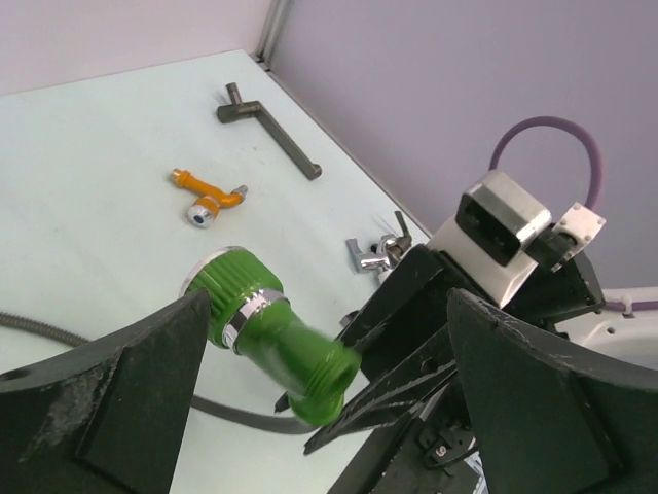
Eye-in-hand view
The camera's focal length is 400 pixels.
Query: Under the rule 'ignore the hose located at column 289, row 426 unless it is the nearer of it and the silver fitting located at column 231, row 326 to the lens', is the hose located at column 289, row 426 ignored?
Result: yes
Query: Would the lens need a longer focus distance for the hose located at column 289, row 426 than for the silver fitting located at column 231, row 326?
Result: yes
